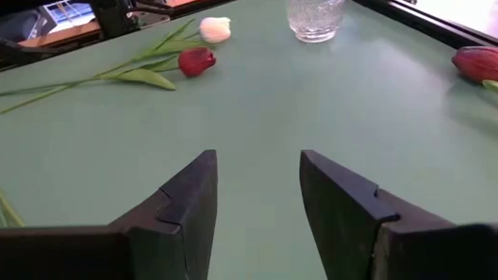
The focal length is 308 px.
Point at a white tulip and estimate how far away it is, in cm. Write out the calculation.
Location: (214, 29)
Edge pixels: (199, 30), (230, 30)
Span in pixels = 230 - 199 = 31 px
True span ≈ 4.4 cm
Distance from the camera = focal length · true span / span in pixels = 308 · 4.4 / 31 = 43.7 cm
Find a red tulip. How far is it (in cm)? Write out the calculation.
Location: (195, 60)
Edge pixels: (180, 70), (210, 50)
Span in pixels = √((210 - 180)² + (70 - 50)²) = 36 px
True span ≈ 4.5 cm
Distance from the camera = focal length · true span / span in pixels = 308 · 4.5 / 36 = 38.5 cm
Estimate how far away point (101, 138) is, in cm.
32.6
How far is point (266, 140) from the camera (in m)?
0.280
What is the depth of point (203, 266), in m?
0.079
